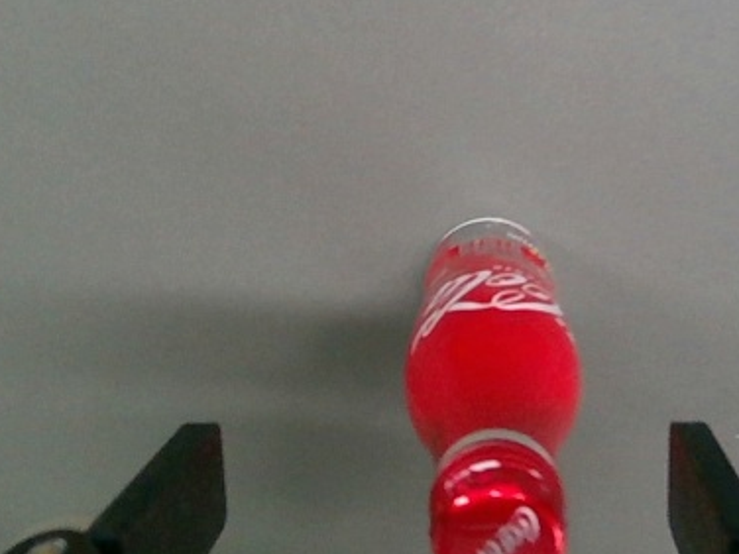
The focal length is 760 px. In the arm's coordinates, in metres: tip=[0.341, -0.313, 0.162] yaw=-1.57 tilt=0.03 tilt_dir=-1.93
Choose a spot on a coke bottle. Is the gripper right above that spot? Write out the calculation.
Coke bottle: pixel (490, 364)
Going straight down, the gripper lands at: (444, 359)
Gap right in the picture ~ 0.012 m
Gap up in the picture ~ 0.000 m
Picture right, in the arm's axes = (cos(yaw), sin(yaw)) = (cos(-1.57), sin(-1.57)) = (0.001, -1.000)
Picture up, in the arm's axes = (-sin(yaw), cos(yaw)) = (1.000, 0.001)
Move = gap right * picture right + gap up * picture up = 0.012 * (0.001, -1.000) + 0.000 * (1.000, 0.001) = (0.000, -0.012) m
Goal = tip + move = (0.341, -0.313) + (0.000, -0.012) = (0.341, -0.325) m
Distance to move = sqrt(0.000**2 + (-0.012)**2) = 0.012 m
Lined up (within 0.02 m)? 0.012 < 0.02, so yes
